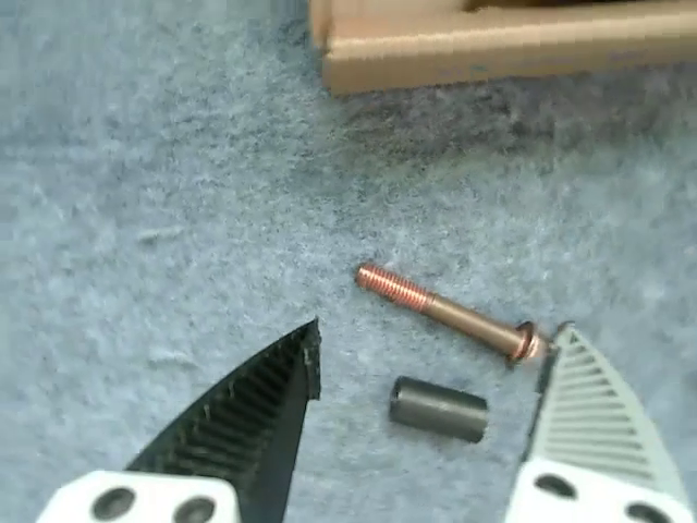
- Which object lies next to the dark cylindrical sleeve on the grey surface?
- A copper-coloured bolt lies next to the sleeve.
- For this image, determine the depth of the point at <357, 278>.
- 185 mm
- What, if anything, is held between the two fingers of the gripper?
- Nothing is held.
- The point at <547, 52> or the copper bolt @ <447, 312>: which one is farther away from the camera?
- the copper bolt @ <447, 312>
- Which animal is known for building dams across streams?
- The beaver.
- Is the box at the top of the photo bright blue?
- No, the box is brown.
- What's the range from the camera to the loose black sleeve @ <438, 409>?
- 178 mm
